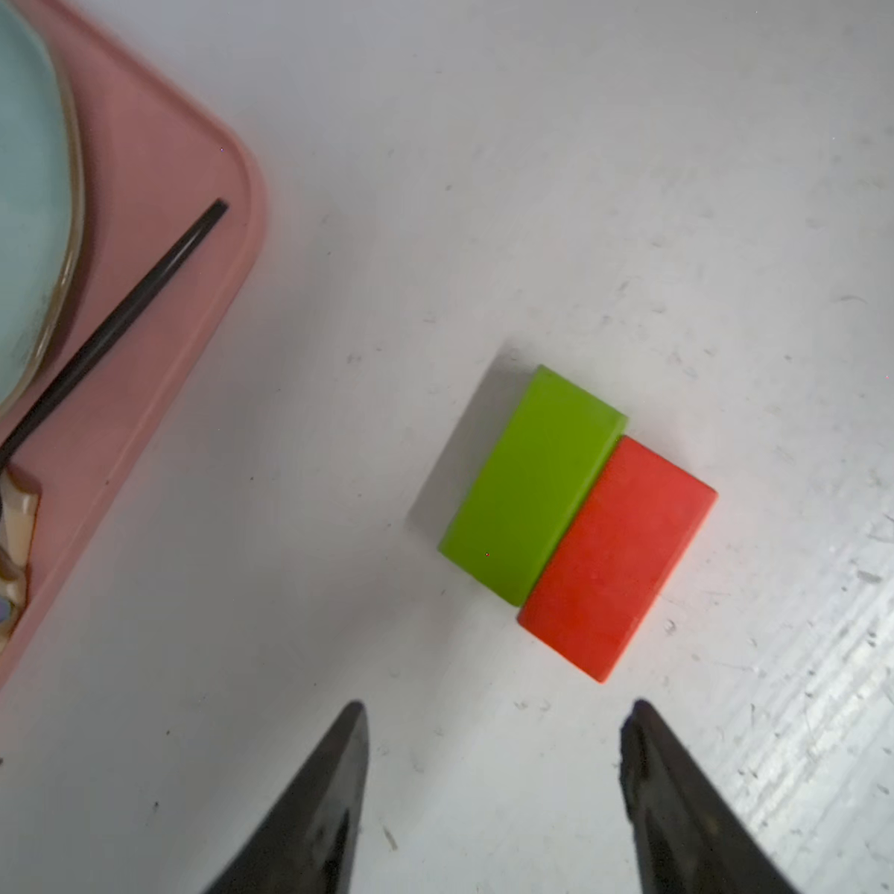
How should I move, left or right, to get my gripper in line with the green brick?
right
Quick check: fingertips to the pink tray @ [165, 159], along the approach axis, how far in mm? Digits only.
170
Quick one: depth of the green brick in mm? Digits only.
143
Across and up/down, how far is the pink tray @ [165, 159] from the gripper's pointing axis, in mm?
left by 135, up by 90
